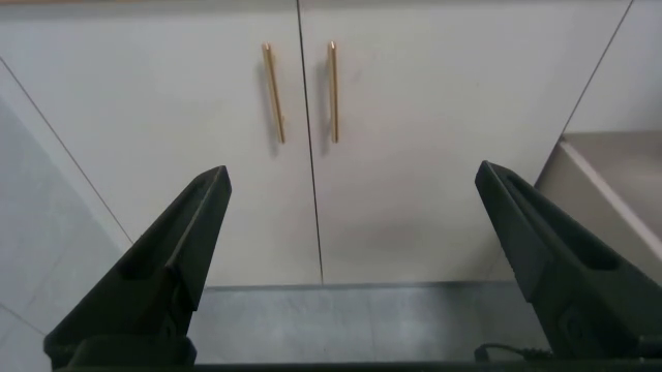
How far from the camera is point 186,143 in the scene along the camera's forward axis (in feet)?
1.69

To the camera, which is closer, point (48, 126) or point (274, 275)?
point (48, 126)

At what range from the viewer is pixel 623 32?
0.39 meters

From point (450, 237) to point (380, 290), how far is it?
0.890 feet

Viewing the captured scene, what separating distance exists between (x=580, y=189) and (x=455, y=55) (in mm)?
324

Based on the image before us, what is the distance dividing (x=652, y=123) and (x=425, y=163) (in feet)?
1.09

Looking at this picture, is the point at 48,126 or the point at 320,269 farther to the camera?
the point at 320,269

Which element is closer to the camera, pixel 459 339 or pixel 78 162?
pixel 78 162

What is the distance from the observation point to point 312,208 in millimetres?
595

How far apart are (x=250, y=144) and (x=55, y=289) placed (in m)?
0.39

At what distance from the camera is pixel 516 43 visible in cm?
39.5

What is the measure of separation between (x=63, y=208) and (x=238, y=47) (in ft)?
1.37

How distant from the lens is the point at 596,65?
1.374ft

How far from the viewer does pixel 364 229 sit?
2.081 ft

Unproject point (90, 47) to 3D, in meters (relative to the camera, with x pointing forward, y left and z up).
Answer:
(0.409, 0.291, 0.174)

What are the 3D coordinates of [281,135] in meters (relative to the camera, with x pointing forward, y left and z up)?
(0.485, 0.067, 0.077)

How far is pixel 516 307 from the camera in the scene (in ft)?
2.68

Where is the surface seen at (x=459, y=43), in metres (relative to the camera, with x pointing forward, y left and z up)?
(0.393, -0.155, 0.171)

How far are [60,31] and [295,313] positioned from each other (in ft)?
2.22

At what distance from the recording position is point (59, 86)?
0.45 m

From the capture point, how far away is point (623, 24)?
0.39 metres
